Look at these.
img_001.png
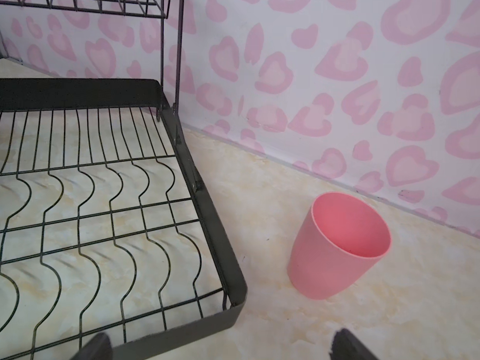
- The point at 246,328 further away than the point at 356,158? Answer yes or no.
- No
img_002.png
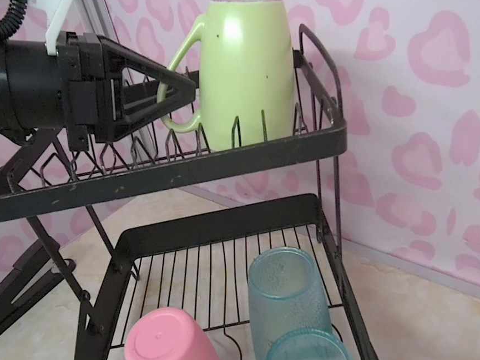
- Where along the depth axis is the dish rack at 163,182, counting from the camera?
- About 25.3 cm
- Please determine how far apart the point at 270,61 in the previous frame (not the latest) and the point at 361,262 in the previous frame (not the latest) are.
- About 32.7 cm
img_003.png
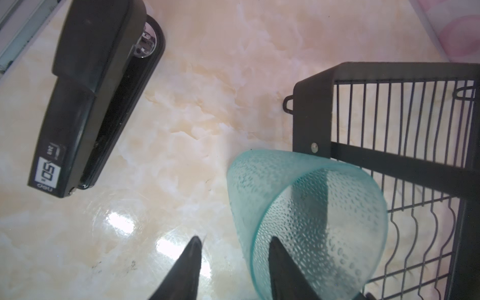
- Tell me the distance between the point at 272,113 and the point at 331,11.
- About 12.3 cm
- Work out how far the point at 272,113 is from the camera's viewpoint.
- About 19.1 cm
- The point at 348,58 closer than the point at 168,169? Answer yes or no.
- No
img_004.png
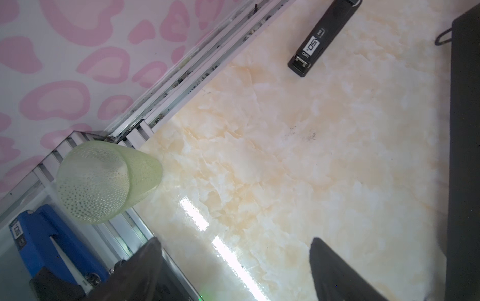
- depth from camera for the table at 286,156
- About 26.5 cm
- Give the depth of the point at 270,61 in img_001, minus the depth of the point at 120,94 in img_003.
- 29.8 cm
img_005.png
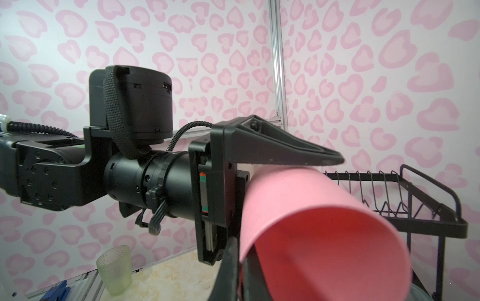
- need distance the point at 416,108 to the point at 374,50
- About 17.1 cm
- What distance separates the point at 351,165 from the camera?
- About 51.9 cm
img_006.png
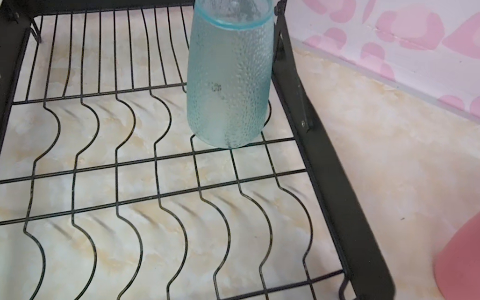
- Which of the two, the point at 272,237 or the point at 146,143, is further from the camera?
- The point at 146,143
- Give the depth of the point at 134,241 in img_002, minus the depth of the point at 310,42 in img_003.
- 33.8 cm
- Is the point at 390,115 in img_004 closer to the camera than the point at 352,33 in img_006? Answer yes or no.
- Yes
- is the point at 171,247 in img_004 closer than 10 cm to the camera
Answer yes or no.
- No
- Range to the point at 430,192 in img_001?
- About 47.5 cm
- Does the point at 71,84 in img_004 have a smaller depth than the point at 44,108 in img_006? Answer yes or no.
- Yes
